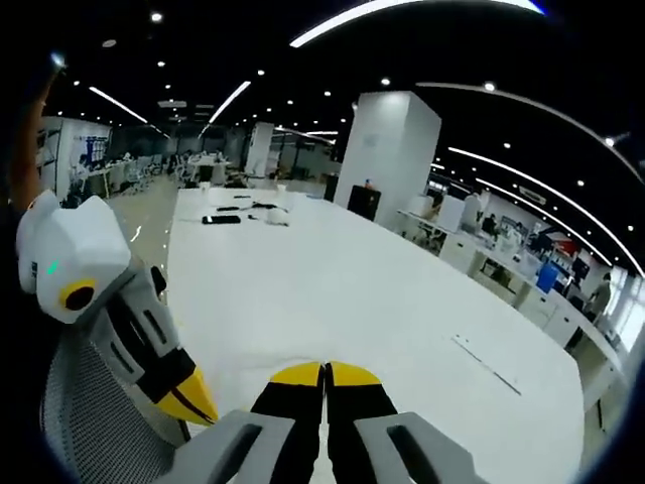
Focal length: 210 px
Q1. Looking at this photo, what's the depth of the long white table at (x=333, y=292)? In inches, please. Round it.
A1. Approximately 21 inches.

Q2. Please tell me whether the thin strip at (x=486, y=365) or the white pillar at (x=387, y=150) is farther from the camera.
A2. The white pillar.

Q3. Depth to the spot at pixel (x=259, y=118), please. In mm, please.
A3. Approximately 4774 millimeters.

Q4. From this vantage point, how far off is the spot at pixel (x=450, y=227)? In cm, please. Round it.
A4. Approximately 205 centimeters.

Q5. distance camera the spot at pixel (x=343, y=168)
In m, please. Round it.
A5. Approximately 3.00 meters.

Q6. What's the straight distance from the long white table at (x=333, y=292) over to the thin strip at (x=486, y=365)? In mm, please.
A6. Approximately 460 millimeters.

